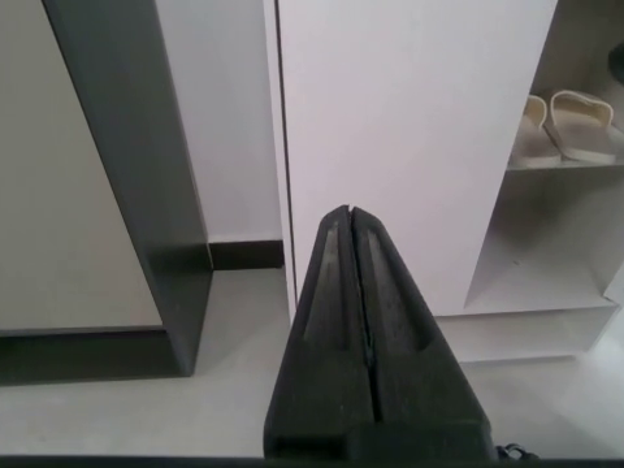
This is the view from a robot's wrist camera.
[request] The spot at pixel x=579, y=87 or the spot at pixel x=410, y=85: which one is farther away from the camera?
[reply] The spot at pixel x=579, y=87.
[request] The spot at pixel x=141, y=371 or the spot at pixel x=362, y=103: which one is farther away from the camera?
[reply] The spot at pixel x=141, y=371.
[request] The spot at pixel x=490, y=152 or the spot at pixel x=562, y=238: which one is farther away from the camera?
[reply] The spot at pixel x=562, y=238.
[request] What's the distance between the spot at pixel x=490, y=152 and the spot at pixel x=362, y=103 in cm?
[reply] 14.5 centimeters.
